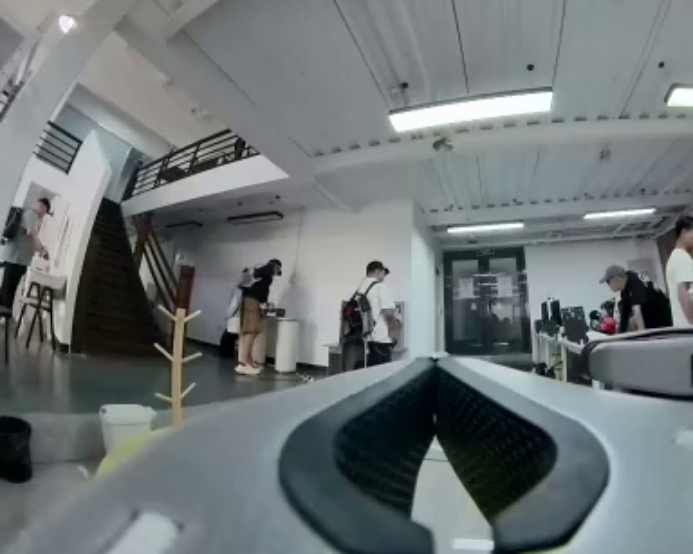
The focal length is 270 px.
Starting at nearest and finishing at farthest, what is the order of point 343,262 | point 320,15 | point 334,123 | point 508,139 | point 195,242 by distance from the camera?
point 320,15
point 508,139
point 334,123
point 343,262
point 195,242

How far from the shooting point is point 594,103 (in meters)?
1.533

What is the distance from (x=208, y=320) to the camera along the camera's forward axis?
5.768 meters

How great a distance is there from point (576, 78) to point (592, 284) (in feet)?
15.488

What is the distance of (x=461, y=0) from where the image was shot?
1.118m

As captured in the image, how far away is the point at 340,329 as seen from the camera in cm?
413.0

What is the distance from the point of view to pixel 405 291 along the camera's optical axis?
385.6 cm

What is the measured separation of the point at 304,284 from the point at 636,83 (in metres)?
5.153

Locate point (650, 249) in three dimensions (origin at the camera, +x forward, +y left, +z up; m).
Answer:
(3.555, -6.504, 0.292)

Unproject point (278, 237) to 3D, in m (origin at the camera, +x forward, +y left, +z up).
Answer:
(5.209, 1.272, 0.713)

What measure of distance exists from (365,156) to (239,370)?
3314mm

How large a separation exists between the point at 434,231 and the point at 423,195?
1.377 m

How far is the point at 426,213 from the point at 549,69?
11.169 feet

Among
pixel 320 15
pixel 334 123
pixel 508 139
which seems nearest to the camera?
pixel 320 15

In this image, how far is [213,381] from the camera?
324.2cm

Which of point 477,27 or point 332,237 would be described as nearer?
point 477,27

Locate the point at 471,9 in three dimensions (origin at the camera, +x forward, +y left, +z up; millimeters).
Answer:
(1154, -712, 1791)

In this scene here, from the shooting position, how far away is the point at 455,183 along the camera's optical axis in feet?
11.753

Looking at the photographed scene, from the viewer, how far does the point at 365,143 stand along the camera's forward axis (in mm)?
2943

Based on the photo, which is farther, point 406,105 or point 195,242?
point 195,242

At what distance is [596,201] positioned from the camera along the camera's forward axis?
10.711 feet

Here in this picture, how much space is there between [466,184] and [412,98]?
1918mm

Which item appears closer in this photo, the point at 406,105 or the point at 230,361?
the point at 406,105
